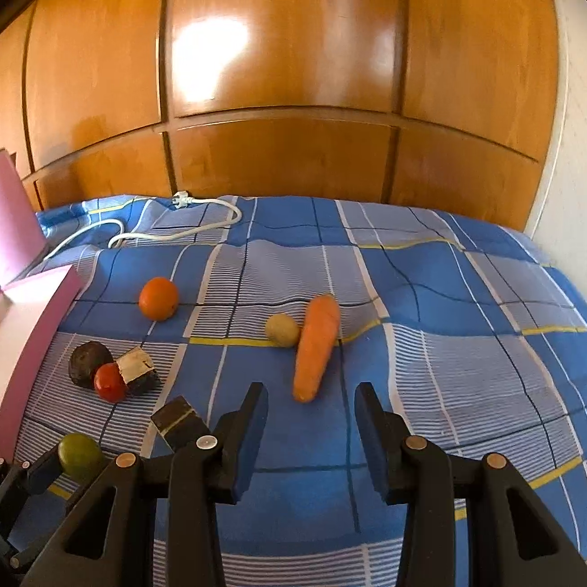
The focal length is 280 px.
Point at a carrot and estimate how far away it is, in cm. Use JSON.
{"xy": [320, 331], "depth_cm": 20.3}
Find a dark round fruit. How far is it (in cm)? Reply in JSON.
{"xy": [91, 353], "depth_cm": 16.8}
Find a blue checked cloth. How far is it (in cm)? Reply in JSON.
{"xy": [470, 337], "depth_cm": 22.9}
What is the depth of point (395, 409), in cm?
17.1
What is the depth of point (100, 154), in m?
0.342
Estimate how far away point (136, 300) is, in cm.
24.7
